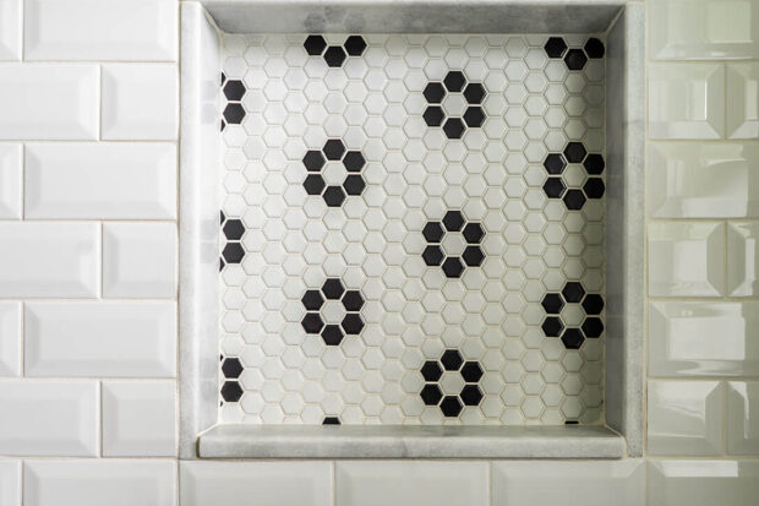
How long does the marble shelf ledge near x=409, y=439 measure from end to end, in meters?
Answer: 0.413 meters.
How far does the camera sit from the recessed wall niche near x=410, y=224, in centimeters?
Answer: 110.5 centimeters.
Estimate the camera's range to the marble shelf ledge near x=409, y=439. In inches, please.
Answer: 40.5 inches.
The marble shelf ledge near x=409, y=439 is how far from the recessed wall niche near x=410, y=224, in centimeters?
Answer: 23.2 centimeters.
